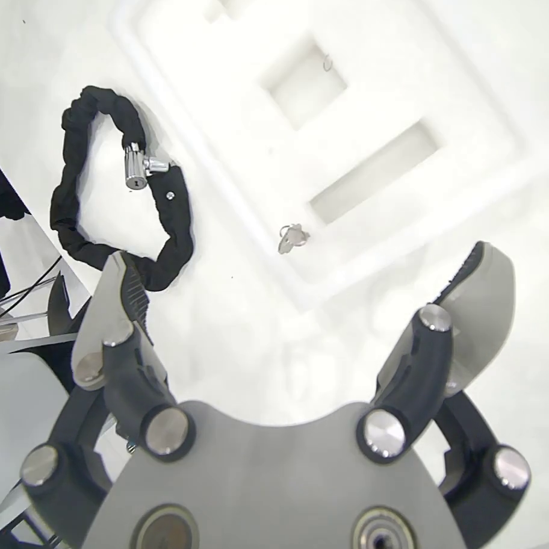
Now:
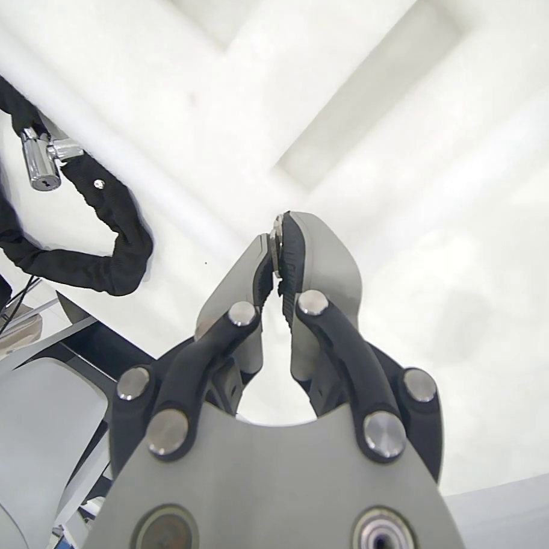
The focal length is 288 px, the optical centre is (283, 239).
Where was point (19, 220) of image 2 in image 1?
[79, 214]
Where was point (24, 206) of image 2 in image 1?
[91, 202]
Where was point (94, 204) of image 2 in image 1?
[161, 210]
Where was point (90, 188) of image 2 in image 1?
[162, 197]
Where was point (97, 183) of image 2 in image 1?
[169, 194]
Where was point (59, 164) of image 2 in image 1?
[147, 173]
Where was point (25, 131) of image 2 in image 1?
[131, 145]
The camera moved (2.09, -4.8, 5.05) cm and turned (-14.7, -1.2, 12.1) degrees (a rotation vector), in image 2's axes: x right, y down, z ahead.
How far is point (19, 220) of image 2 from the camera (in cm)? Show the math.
Match in image 1: (79, 214)
Lens distortion: too large to triangulate
Depth by eye ≈ 29.1 cm
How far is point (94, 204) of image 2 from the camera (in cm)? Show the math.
Match in image 1: (161, 210)
Lens distortion: small
Corrected for the turn = (161, 210) rotated by (14.7, 1.2, -12.1) degrees = (151, 160)
Shift in x = 151 - 94 = 57 px
Pixels from centre = 151 - 283 = -132 px
Depth = (focal length × move right - pixels from centre × move ahead) / shift = (288 × 2.09 - (-132) × 5.05) / 57 = (601.92 - (-666.6)) / 57 = 1268.52 / 57 = 22.3 cm
